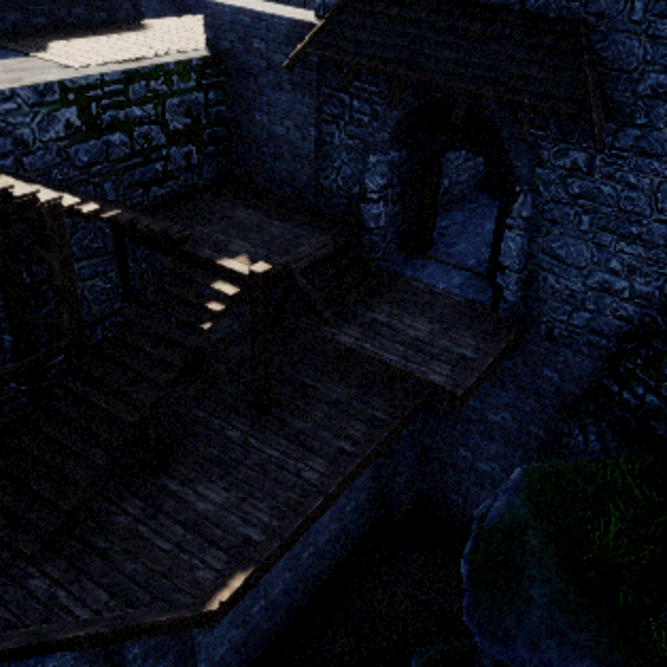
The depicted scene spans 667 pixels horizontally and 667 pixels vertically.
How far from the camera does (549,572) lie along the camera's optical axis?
9.82 meters

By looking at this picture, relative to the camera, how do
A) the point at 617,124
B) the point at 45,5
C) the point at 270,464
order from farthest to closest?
the point at 45,5 → the point at 270,464 → the point at 617,124

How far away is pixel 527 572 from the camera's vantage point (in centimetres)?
998

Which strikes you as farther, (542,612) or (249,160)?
(249,160)

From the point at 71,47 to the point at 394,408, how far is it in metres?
9.78

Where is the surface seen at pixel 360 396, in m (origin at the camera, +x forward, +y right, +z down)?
(14.75, 0.66, 1.33)

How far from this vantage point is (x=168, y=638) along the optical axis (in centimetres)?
1170

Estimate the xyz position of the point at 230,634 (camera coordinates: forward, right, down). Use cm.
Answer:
(1281, -176, 541)

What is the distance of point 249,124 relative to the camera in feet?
50.2

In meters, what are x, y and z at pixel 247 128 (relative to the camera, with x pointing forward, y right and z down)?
(15.39, -1.82, -4.59)

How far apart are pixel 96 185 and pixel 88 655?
8159mm

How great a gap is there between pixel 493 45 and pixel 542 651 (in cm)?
939

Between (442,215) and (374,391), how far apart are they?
531cm

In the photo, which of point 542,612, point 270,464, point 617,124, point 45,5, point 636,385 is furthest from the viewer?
point 45,5

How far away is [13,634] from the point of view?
10.3 meters

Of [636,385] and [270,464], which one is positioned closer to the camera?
[636,385]

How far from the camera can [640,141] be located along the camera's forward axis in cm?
1046

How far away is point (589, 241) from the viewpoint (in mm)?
11729

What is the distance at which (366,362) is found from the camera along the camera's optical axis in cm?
1579

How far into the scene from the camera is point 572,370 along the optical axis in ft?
42.6

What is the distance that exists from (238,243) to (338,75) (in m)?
3.88

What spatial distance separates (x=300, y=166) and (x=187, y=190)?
8.52 ft

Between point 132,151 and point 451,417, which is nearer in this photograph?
point 132,151
